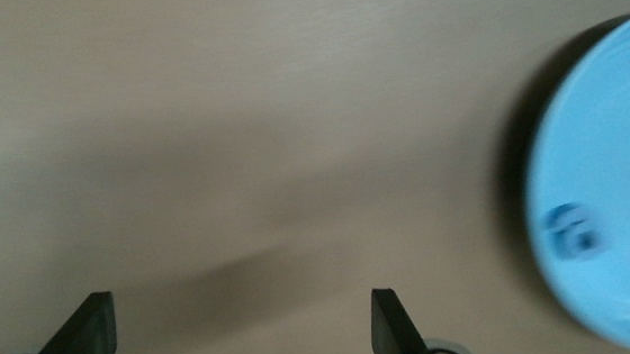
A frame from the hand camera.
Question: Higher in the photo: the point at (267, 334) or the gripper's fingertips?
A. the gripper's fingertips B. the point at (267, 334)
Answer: A

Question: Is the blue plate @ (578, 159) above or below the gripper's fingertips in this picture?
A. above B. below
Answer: A

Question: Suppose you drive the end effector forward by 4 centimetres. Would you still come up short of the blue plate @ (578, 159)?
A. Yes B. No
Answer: A

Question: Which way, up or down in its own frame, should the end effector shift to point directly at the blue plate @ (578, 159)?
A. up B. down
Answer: A

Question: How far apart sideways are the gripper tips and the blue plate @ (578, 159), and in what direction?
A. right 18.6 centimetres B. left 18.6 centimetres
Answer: A

